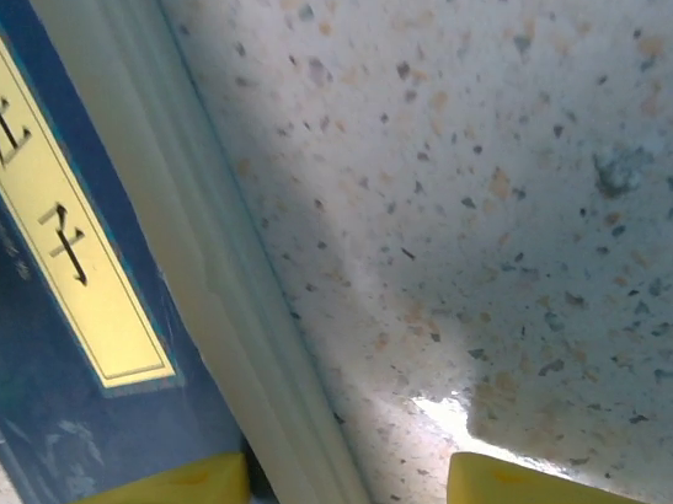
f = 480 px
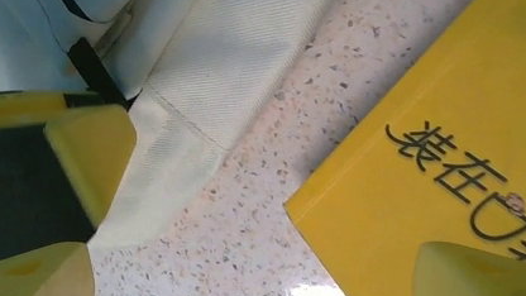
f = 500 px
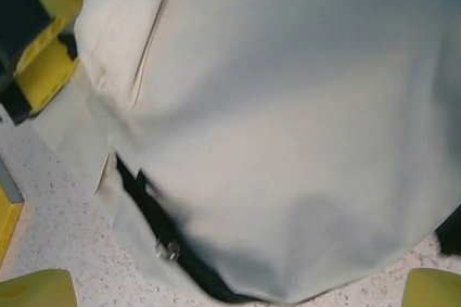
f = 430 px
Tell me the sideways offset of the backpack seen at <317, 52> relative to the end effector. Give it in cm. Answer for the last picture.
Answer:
Right by 3.4cm
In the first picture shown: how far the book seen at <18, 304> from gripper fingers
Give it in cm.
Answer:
Roughly 11.1cm
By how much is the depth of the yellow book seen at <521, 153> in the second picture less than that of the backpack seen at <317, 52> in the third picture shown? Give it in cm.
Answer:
4.0cm
